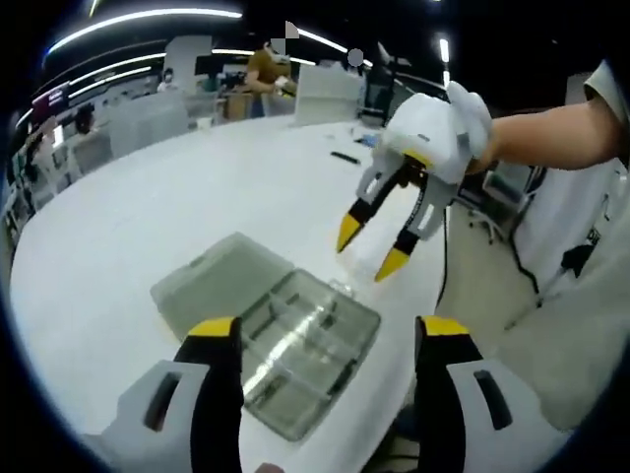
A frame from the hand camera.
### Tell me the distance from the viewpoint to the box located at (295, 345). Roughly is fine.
0.21 m

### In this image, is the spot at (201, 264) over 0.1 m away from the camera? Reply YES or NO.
YES

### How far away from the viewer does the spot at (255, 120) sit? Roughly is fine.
1.10 m

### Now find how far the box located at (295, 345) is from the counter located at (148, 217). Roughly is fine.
0.39 m

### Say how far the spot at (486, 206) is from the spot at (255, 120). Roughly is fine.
3.04 m

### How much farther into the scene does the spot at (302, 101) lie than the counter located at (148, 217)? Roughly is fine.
0.67 m

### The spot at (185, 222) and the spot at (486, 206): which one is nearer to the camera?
the spot at (185, 222)

